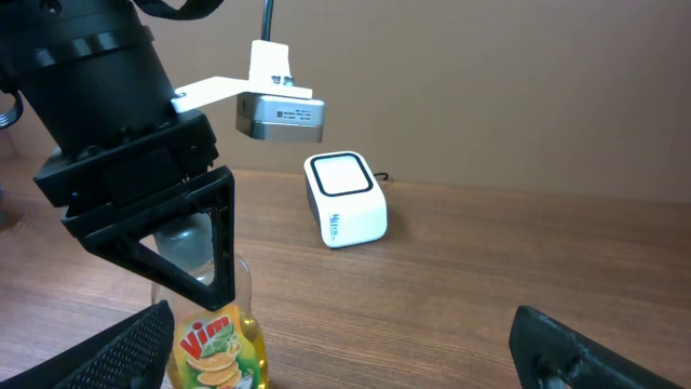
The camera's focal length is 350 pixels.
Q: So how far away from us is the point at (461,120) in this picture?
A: 567 mm
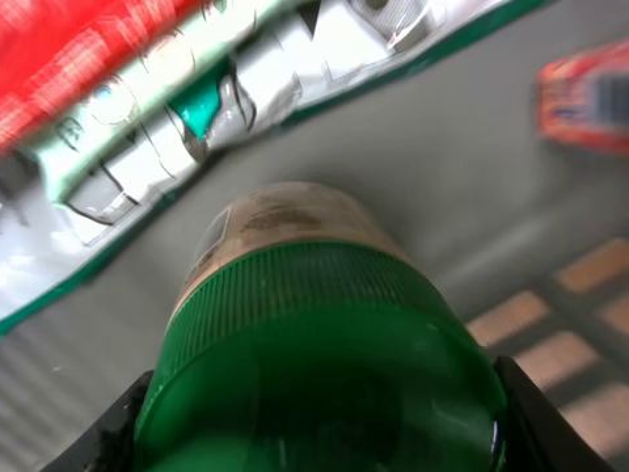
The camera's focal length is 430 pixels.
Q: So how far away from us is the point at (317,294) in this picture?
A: 66 mm
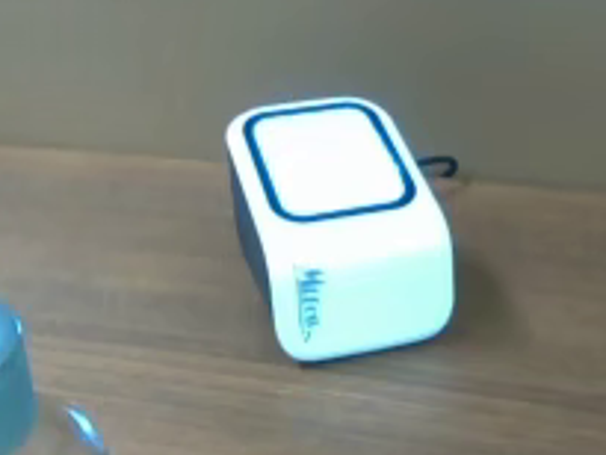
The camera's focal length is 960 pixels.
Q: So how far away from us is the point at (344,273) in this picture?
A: 438 mm
